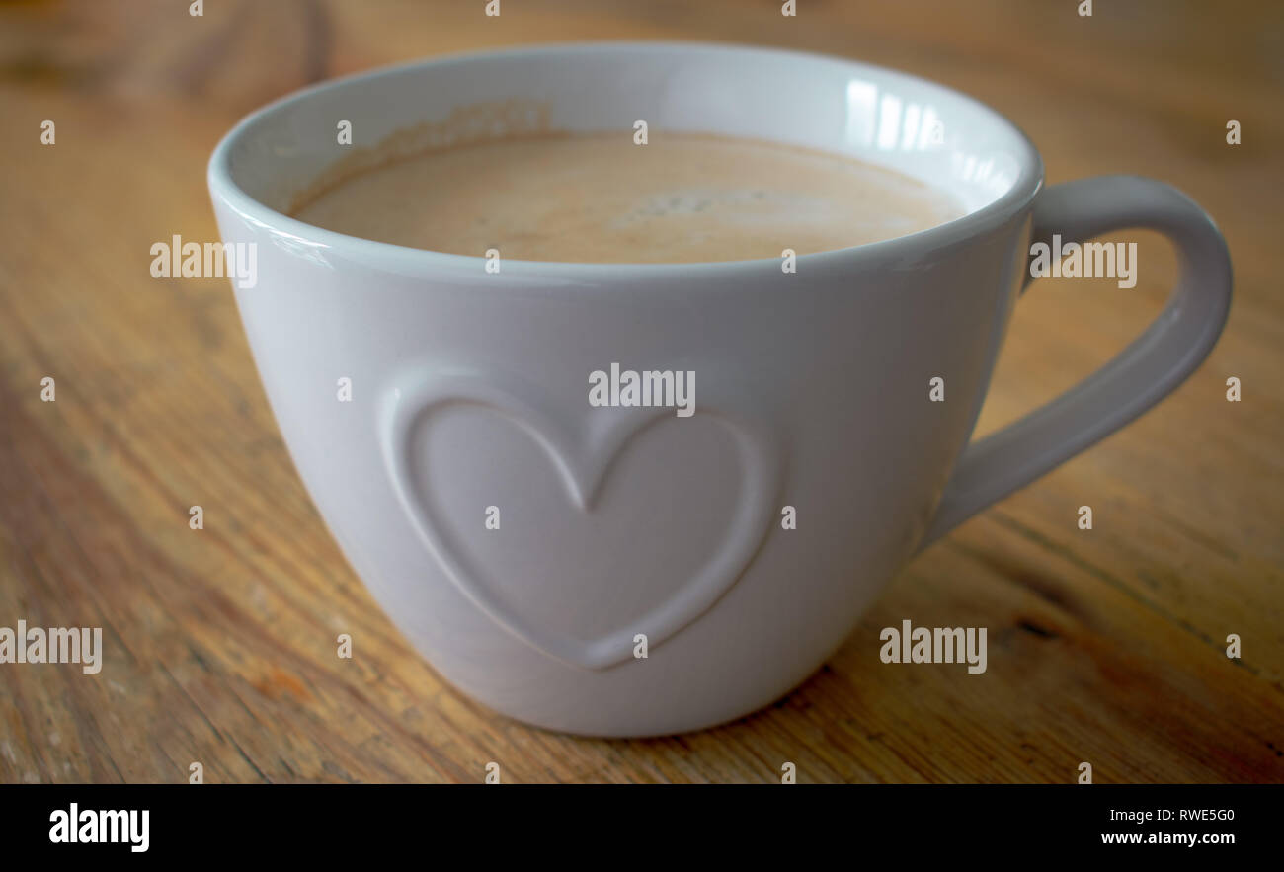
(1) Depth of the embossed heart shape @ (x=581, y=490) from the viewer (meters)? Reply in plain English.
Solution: 0.230 metres or so.
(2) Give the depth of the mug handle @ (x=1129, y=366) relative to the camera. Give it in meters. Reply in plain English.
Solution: 0.276 metres from the camera.
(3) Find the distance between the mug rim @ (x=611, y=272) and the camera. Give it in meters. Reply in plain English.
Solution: Estimated at 0.215 metres.
